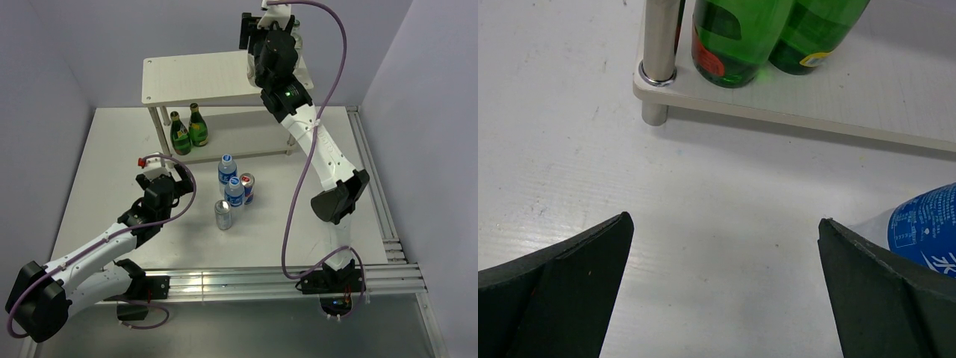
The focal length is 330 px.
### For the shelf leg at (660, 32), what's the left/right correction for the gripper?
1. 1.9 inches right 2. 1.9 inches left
2

